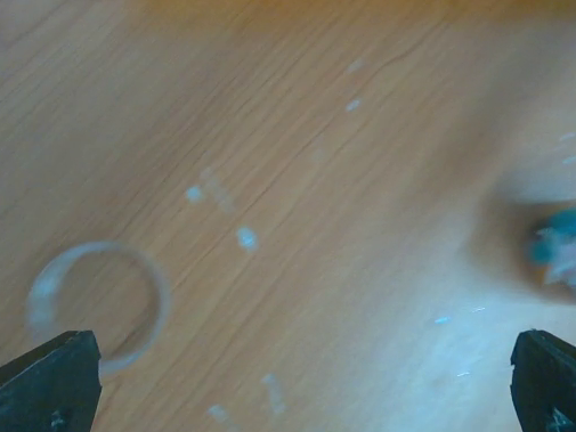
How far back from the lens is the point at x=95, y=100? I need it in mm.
Estimated at 249 mm.

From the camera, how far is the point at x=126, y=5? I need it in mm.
That's 255 mm.

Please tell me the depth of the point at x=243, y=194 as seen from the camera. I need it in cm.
Its depth is about 25.3 cm.

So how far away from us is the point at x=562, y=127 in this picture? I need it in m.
That's 0.276 m.

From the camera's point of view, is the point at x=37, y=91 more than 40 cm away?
no

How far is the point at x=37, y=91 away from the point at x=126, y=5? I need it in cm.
It comes to 7.0 cm.

